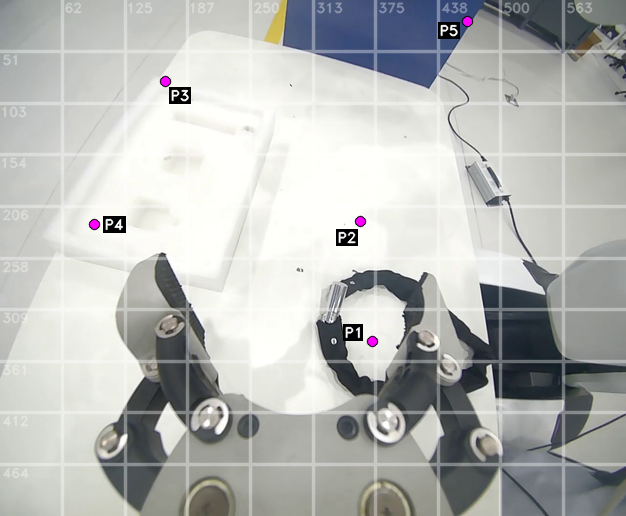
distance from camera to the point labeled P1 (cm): 30.1
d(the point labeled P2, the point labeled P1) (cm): 18.2
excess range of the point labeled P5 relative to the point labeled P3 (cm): 9.0
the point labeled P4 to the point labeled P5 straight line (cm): 80.2
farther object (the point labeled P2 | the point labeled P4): point labeled P2
